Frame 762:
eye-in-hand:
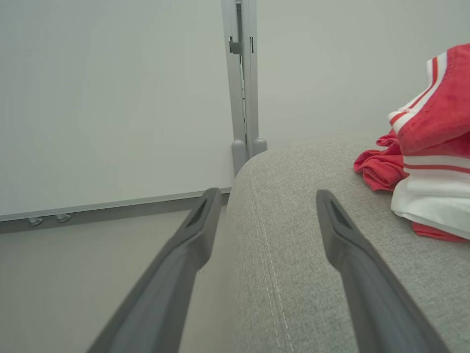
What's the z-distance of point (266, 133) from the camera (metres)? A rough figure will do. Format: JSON {"answer_m": 0.71}
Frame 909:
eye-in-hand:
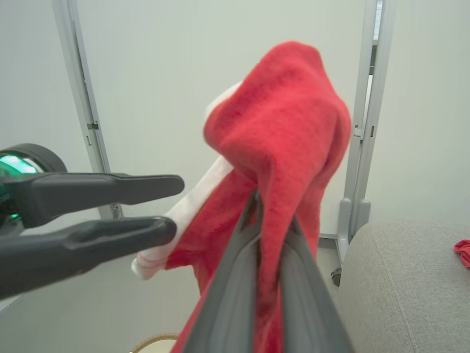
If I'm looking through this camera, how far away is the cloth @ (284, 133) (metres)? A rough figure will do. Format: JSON {"answer_m": 0.08}
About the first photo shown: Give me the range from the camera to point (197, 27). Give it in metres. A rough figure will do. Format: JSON {"answer_m": 0.57}
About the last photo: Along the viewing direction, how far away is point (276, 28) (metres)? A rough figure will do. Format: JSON {"answer_m": 0.73}
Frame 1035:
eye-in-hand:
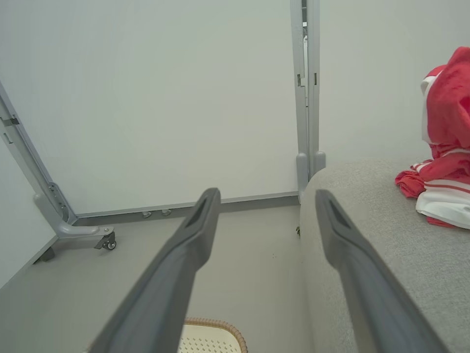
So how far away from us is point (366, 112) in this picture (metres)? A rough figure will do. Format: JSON {"answer_m": 0.76}
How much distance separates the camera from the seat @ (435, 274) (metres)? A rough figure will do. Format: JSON {"answer_m": 0.23}
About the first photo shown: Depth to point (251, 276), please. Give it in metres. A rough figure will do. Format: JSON {"answer_m": 0.21}
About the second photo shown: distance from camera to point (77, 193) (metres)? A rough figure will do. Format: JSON {"answer_m": 0.13}
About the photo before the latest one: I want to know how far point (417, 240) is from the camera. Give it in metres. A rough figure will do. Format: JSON {"answer_m": 0.41}
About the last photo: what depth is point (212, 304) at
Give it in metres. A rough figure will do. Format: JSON {"answer_m": 0.65}
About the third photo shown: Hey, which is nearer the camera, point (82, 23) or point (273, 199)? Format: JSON {"answer": "point (82, 23)"}
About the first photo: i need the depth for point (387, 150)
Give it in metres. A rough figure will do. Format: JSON {"answer_m": 0.22}
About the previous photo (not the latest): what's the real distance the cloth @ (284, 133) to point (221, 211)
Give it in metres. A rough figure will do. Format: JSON {"answer_m": 0.05}
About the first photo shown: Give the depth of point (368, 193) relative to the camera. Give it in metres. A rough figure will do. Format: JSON {"answer_m": 0.22}
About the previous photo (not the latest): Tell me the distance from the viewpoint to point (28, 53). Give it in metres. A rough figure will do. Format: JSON {"answer_m": 0.71}
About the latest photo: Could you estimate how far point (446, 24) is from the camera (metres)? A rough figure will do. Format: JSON {"answer_m": 0.61}
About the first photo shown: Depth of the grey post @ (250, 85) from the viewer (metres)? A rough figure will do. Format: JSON {"answer_m": 0.64}
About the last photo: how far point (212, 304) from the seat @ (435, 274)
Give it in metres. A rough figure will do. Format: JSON {"answer_m": 0.56}
